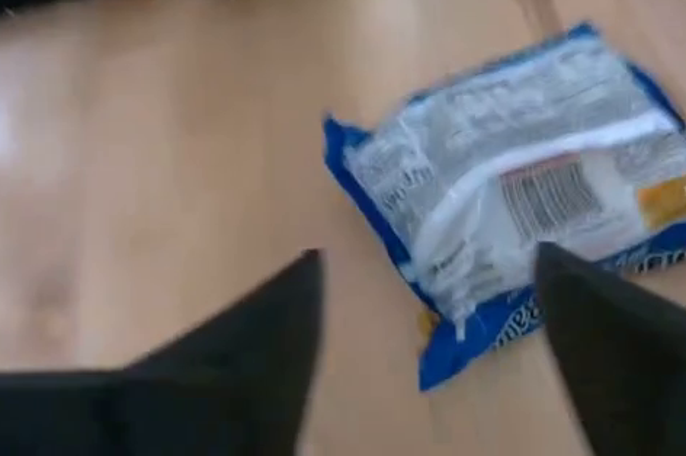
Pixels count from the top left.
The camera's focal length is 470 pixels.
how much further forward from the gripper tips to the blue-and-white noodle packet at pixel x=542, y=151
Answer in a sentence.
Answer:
Projected onto the approach axis, the distance from the fingertips to the blue-and-white noodle packet at pixel x=542, y=151 comes to 6.3cm.
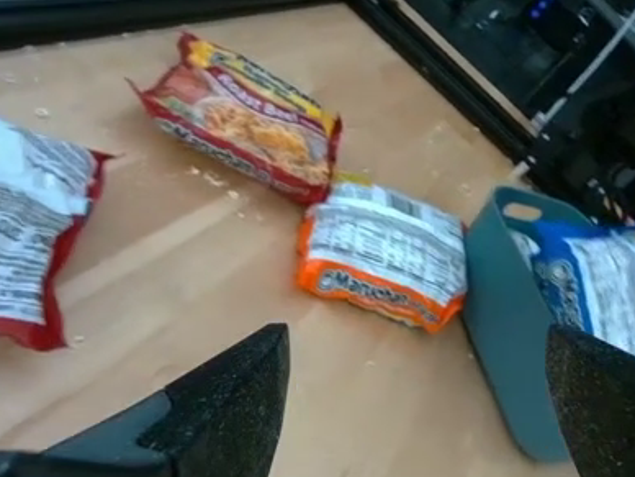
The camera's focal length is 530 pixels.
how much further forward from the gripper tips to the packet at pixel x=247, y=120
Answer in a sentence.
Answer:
Projected onto the approach axis, the distance from the fingertips to the packet at pixel x=247, y=120 comes to 27.1cm.
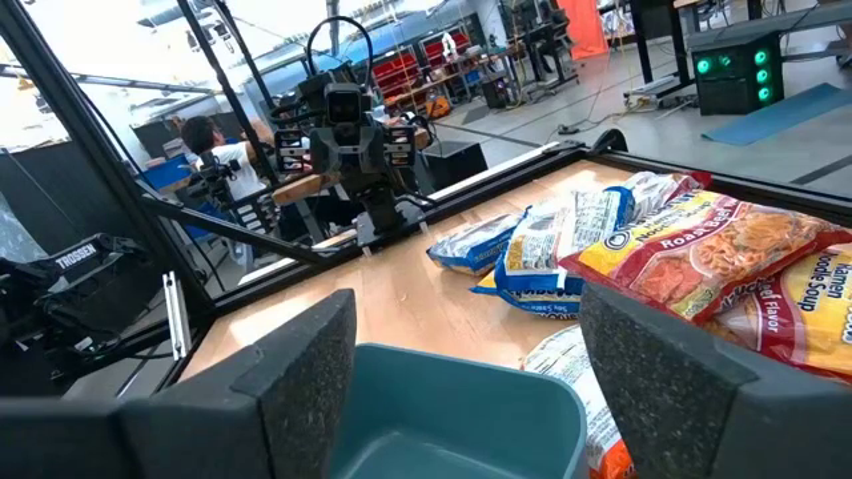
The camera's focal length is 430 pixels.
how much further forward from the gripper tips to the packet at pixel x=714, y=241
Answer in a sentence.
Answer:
Projected onto the approach axis, the distance from the fingertips to the packet at pixel x=714, y=241 comes to 18.0cm.
